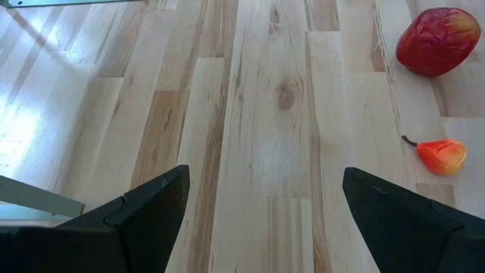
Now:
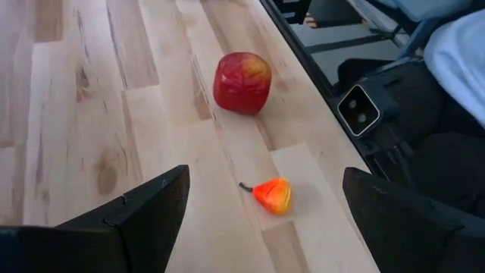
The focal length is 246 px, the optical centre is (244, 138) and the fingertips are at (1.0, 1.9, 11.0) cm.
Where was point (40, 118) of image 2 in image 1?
[242, 40]
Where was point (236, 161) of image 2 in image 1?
[402, 116]
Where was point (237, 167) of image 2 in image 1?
[403, 121]
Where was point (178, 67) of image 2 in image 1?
[359, 18]
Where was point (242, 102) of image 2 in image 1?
[432, 60]
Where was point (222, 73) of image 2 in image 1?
[422, 25]
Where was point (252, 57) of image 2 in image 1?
[462, 13]
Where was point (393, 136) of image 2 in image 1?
out of view
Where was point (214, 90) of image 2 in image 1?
[401, 43]
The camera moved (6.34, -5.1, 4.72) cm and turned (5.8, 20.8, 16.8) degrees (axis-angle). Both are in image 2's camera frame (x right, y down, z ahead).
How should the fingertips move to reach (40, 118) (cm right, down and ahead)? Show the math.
Match in image 1: (242, 40)
Lens distortion: small
Without the rotation = (242, 40) rotated by (-5.8, -20.8, -16.8) degrees = (124, 79)
Disparity in x = 124 - 40 = 84 px
Pixels from centre = 124 - 244 = -120 px
Depth = (focal length * move right - pixels from centre * move ahead) / disparity = (246 * 6.34 - (-120) * 4.72) / 84 = (1559.64 - (-566.4)) / 84 = 2126.04 / 84 = 25.3 cm
Right of the camera ~ -21.2 cm
Down from the camera ~ -2.1 cm
Offset = (right, down, depth) - fingertips = (-21.2, -2.1, 25.3) - (1.0, 1.9, 11.0) = (-22.2, -4.0, 14.3) cm
Would the fingertips close on that exact spot? no
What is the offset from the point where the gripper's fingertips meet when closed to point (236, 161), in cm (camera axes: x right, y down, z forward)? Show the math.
Match in image 1: (402, 116)
Lens distortion: small
Without the rotation = (402, 116) rotated by (-5.8, -20.8, -16.8) degrees = (289, 116)
Disparity in x = 289 - 236 = 53 px
Pixels from centre = 289 - 244 = 45 px
Depth = (focal length * move right - pixels from centre * move ahead) / disparity = (246 * 6.34 - 45 * 4.72) / 53 = (1559.64 - 212.4) / 53 = 1347.24 / 53 = 25.4 cm
Right of the camera = (x - centre x) * depth / focal length = (236 - 244) * 25.4 / 246 = -0.8 cm
Down from the camera = (y - centre y) * depth / focal length = (161 - 138) * 25.4 / 246 = 2.4 cm
Offset = (right, down, depth) - fingertips = (-0.8, 2.4, 25.4) - (1.0, 1.9, 11.0) = (-1.8, 0.5, 14.4) cm
Would the fingertips close on that exact spot? no
